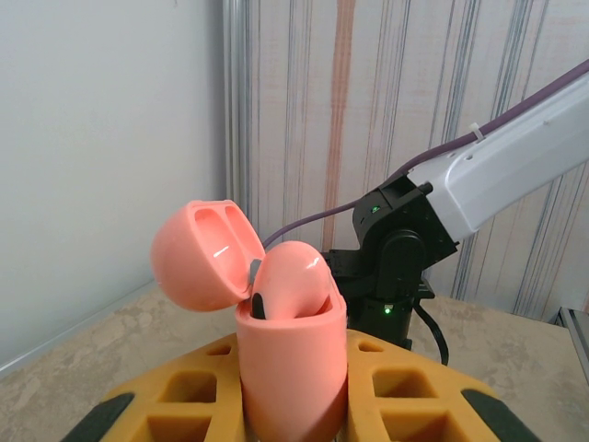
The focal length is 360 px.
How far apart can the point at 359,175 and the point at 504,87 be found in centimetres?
30.5

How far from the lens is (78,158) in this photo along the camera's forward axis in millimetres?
604

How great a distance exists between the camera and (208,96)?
0.855 metres

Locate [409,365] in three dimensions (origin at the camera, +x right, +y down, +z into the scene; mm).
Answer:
(24, 30, 73)

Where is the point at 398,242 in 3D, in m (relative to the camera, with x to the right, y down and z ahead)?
(0.079, 0.018, 0.265)

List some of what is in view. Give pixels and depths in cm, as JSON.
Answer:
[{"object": "salmon-pink charging case", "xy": [290, 368], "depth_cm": 6.4}]

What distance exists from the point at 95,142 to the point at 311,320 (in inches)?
26.49

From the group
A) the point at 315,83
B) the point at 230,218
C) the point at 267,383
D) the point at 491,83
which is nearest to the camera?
the point at 267,383

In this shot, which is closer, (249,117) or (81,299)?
(81,299)

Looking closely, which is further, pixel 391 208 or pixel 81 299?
pixel 81 299

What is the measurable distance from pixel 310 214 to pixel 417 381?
784 mm

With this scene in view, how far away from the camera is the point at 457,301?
0.675 metres

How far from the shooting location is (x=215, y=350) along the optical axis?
0.269 feet

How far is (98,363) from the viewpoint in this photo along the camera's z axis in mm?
500

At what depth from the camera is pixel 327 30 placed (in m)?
0.719

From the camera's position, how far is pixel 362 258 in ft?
0.957

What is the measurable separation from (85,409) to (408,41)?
0.764 metres

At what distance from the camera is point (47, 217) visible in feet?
1.895
